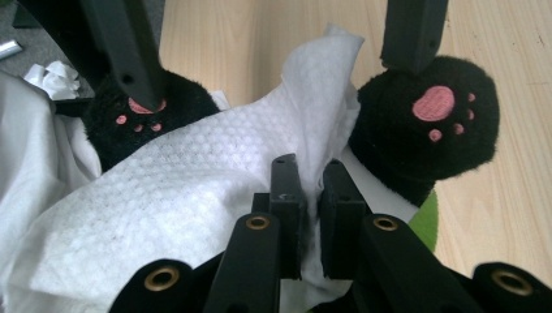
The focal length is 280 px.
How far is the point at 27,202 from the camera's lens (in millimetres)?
229

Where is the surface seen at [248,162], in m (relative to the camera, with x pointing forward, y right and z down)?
(0.085, -0.008, 0.002)

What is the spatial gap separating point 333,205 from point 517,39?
0.297 metres

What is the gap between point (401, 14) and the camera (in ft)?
0.337

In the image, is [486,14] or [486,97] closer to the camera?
[486,97]

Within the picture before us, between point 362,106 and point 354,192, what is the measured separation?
33 millimetres

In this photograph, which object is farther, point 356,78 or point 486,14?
point 486,14

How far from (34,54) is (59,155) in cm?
104.6

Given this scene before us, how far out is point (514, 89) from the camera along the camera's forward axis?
23.7cm

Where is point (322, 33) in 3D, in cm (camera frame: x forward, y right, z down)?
(25.4, 4.2, -11.1)

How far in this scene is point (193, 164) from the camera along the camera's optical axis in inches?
3.31

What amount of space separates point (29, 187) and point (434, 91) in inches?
11.76

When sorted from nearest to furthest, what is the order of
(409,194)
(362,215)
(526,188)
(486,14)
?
(362,215) → (409,194) → (526,188) → (486,14)

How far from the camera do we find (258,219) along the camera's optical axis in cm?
6.9

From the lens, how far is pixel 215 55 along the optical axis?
244mm

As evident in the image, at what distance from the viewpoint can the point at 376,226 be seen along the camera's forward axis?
66mm

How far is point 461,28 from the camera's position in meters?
0.257
